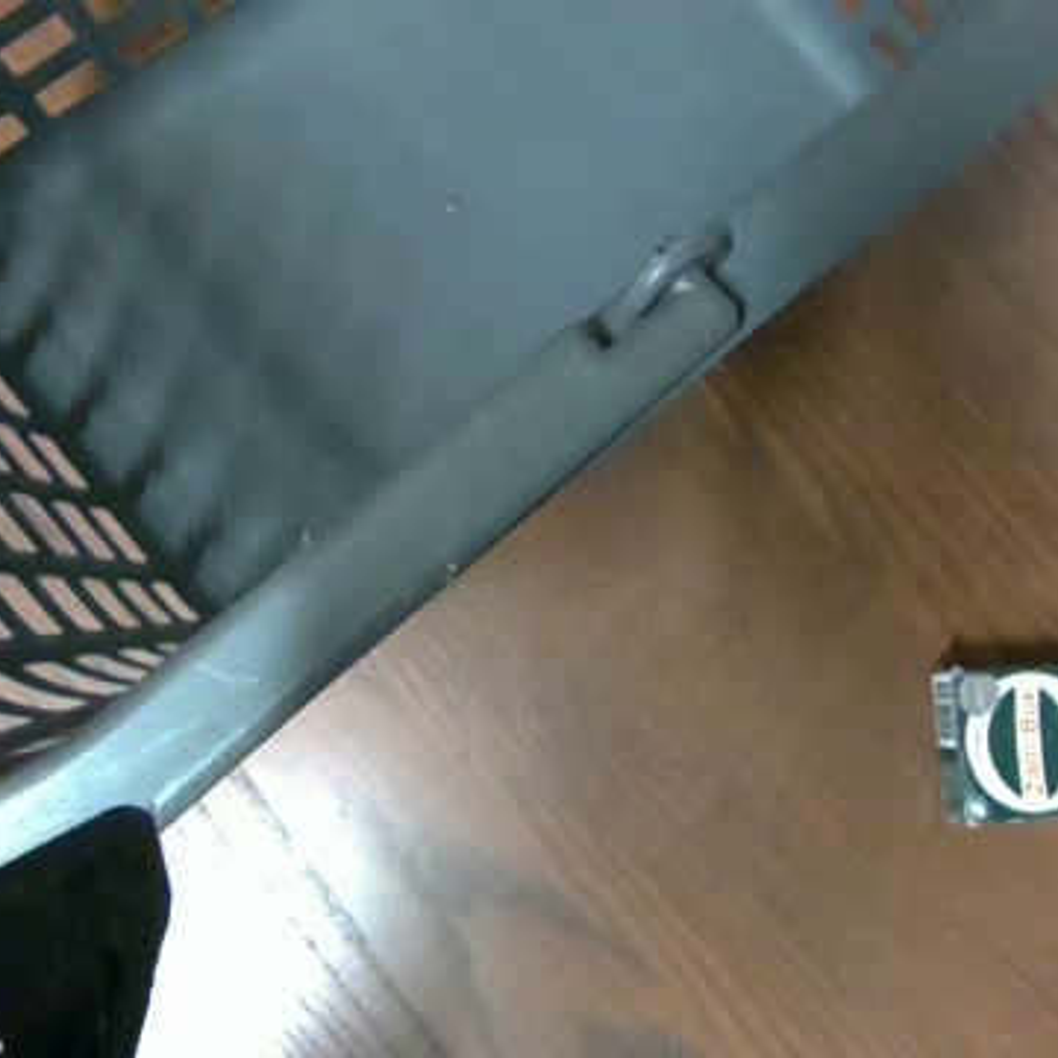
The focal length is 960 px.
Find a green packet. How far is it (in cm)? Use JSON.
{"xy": [1018, 715], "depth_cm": 38.5}
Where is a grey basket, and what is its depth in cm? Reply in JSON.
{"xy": [189, 289], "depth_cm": 39.5}
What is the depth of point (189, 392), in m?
0.389
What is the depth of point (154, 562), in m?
0.377
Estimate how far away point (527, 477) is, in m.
0.172
